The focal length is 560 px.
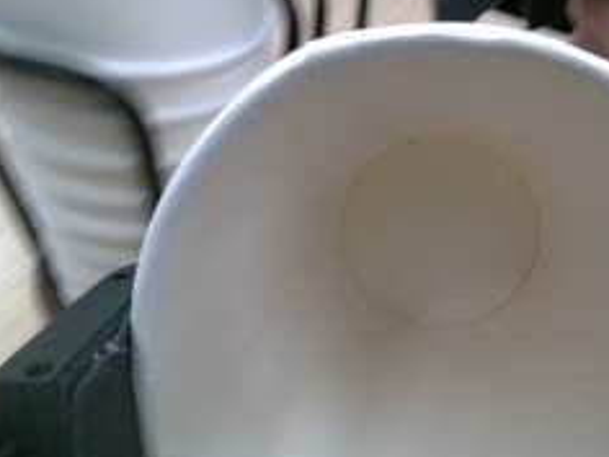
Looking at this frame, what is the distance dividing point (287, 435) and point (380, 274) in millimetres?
43

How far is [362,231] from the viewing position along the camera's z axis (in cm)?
12.0

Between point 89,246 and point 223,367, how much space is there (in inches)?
4.66

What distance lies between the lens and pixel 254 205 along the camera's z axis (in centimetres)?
8.7

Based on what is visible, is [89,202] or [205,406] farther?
[89,202]

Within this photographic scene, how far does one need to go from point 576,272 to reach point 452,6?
15.6 cm

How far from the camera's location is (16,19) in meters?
0.143

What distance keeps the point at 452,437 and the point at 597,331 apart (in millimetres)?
32

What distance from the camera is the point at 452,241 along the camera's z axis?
117 millimetres

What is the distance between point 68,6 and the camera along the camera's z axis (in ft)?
0.457

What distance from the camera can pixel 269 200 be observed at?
0.090 metres

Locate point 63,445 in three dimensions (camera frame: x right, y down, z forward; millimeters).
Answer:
(-27, 24, 64)

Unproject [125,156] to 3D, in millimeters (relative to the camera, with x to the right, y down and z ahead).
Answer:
(-50, -20, 165)

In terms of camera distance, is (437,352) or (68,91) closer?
(437,352)

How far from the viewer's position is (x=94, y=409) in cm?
6.8

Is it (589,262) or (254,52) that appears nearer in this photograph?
(589,262)

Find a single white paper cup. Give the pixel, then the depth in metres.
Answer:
(452, 300), 0.124 metres

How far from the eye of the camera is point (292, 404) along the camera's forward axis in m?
0.100
